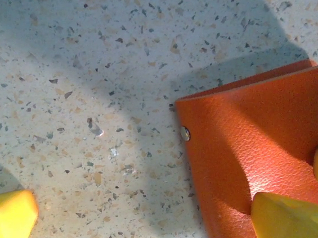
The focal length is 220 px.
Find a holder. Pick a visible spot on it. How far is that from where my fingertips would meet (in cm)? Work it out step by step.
Where the fingertips would meet: pixel (140, 203), depth: about 9.3 cm
Holder: pixel (250, 151), depth: about 8.6 cm
Forward = object depth - fingertip depth = 8.6 - 9.3 = -0.7 cm
Right of the fingertips: about 4.3 cm
Down from the fingertips: about -2.3 cm
Straight-line distance = sqrt(forward^2 + right^2 + down^2) = sqrt((-0.7)^2 + 4.3^2 + (-2.3)^2) = 4.9 cm
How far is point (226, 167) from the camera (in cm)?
8.7
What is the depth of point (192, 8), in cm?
9.1
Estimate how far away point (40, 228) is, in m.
0.095
